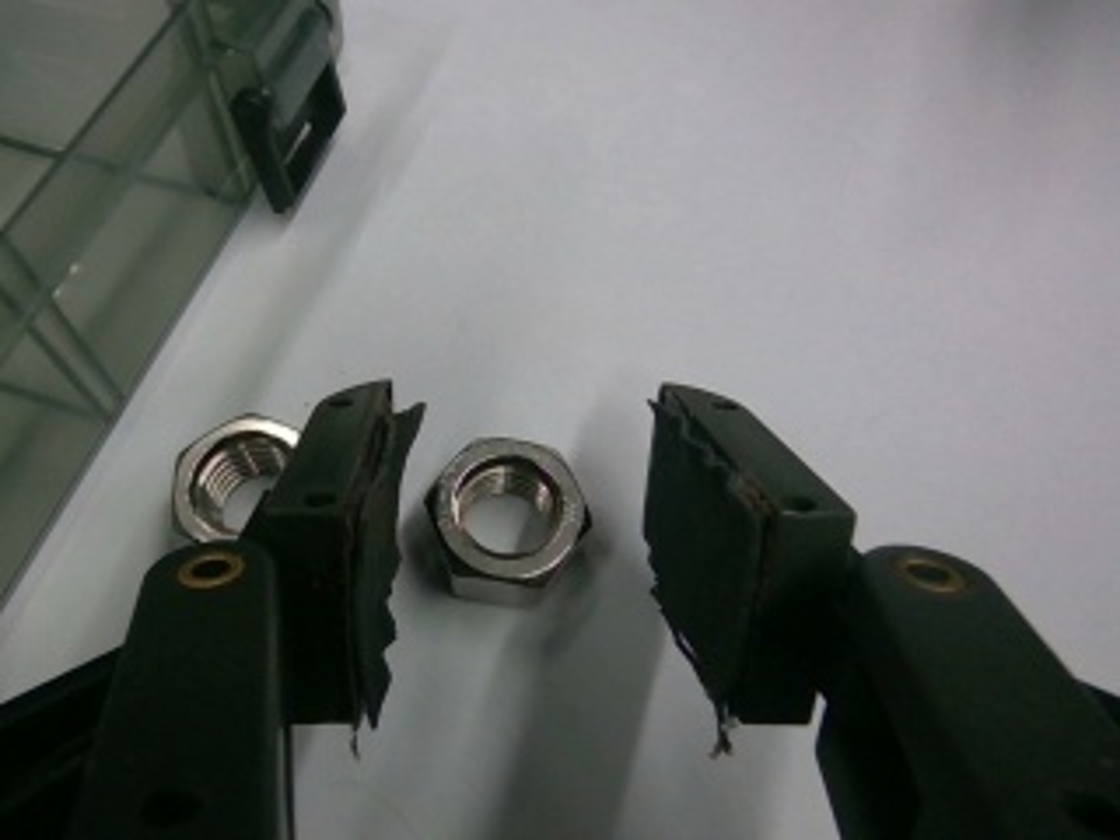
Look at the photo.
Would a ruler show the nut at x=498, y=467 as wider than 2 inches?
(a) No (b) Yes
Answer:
a
